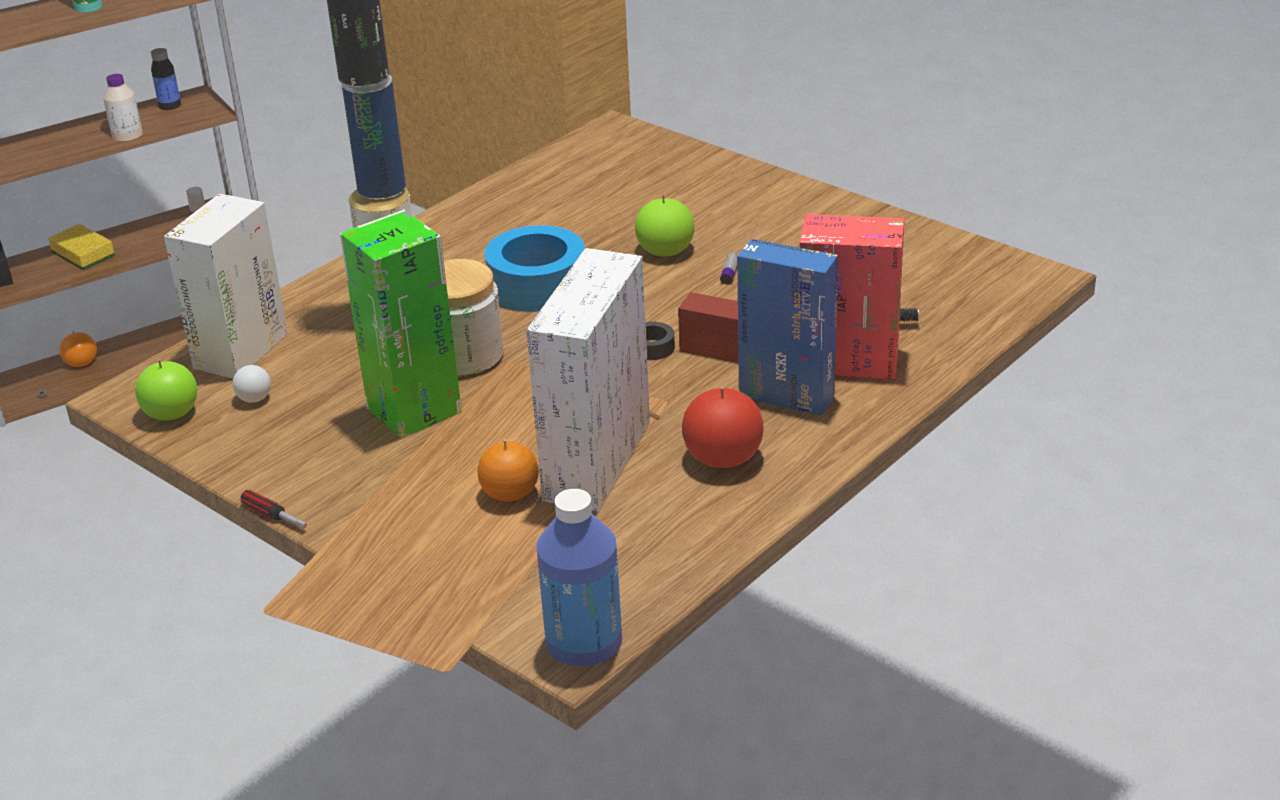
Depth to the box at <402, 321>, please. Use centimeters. 177
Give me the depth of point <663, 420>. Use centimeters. 185
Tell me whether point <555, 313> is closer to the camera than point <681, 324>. Yep
